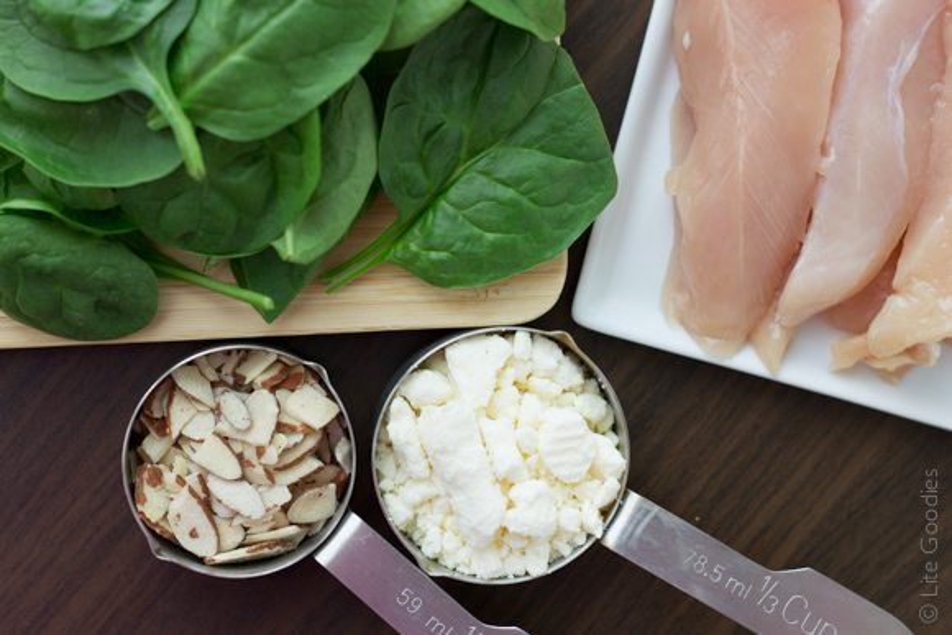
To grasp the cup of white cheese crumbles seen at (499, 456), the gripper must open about 0.064m.
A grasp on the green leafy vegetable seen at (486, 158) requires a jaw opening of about 0.058m.
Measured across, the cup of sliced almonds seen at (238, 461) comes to 0.058m.
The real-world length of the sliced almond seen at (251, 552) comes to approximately 0.023m.
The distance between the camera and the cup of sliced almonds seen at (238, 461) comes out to 0.250m.
